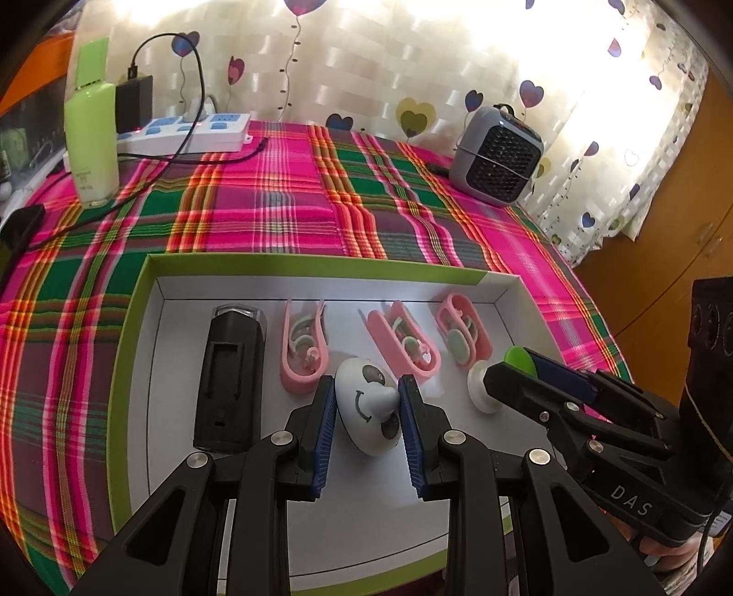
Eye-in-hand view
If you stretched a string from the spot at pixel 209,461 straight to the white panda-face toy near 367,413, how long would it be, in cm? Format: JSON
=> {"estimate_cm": 6.3}
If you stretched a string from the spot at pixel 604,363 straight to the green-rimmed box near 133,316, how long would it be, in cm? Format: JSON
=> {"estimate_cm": 40.6}
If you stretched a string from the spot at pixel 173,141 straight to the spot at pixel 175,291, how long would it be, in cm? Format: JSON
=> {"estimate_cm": 20.7}
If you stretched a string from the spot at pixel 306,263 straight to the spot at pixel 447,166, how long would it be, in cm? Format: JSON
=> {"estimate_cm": 37.4}
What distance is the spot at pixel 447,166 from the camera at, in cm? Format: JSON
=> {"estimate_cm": 40.0}
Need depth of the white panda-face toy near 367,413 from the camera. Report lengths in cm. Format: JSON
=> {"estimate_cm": 10.8}
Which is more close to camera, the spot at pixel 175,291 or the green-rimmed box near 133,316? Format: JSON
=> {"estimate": "green-rimmed box near 133,316"}
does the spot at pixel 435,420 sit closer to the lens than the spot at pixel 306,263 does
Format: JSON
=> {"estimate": true}
